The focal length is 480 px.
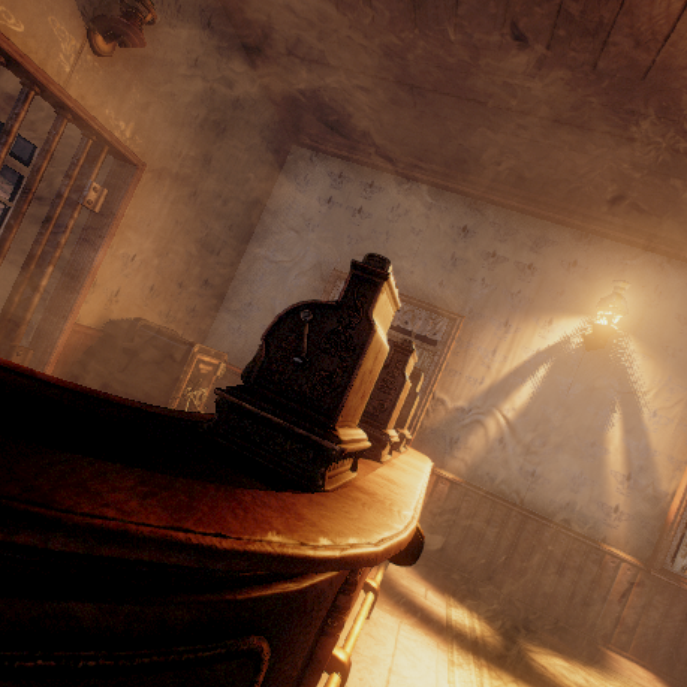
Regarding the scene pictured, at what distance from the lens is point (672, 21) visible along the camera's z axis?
292cm

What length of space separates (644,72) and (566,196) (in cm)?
177

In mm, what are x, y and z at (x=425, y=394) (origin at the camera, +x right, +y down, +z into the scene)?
(864, 549, 5069)

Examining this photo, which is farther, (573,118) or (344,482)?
(573,118)

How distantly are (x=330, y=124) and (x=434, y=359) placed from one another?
9.66ft

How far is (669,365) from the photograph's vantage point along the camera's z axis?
4.75 meters

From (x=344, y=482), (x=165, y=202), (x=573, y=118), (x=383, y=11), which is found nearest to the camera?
(x=344, y=482)

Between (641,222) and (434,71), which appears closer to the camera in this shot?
(434,71)

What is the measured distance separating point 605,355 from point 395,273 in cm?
231

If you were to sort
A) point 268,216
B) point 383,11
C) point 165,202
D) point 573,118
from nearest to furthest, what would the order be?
point 383,11, point 573,118, point 165,202, point 268,216

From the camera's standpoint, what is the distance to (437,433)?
16.6ft

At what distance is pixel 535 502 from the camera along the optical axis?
476 cm

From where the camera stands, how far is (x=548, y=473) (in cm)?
478

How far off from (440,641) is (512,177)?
434cm

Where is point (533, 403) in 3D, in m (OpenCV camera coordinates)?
(1.94, 0.62, 4.93)

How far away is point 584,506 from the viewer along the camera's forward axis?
467cm

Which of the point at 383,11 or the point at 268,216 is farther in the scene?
the point at 268,216

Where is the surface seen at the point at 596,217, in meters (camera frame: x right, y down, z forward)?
(2.60, -1.28, 5.06)

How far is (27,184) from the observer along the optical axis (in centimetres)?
314

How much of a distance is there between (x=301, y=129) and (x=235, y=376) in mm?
3132

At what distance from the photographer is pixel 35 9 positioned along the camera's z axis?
9.08 feet

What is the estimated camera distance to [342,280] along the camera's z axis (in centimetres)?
553

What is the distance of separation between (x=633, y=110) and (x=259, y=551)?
423cm
